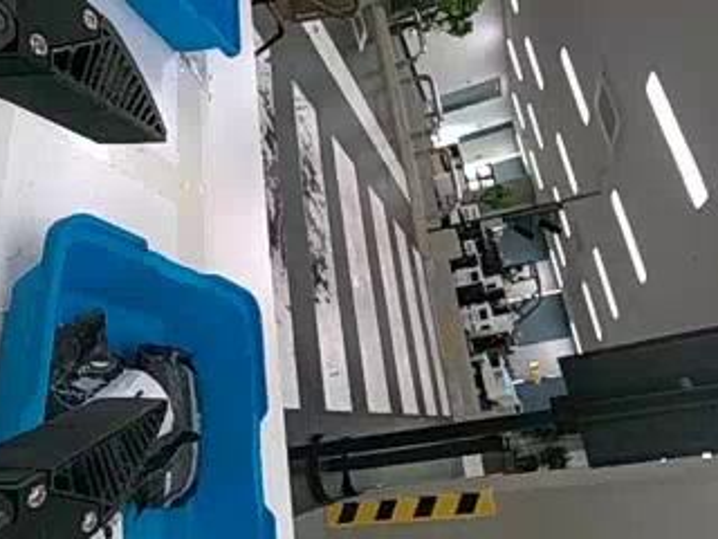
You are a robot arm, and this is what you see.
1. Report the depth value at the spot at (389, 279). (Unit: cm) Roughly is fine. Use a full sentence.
The spot at (389, 279) appears at a camera distance of 478 centimetres.
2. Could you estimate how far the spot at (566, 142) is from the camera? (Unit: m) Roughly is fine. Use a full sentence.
The distance from the camera to the spot at (566, 142) is 7.12 metres.
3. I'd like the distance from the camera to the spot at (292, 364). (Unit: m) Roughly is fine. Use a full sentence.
The camera sees the spot at (292, 364) at a depth of 2.39 metres.
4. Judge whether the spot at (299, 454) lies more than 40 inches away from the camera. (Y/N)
Y
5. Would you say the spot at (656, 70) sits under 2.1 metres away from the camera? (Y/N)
N
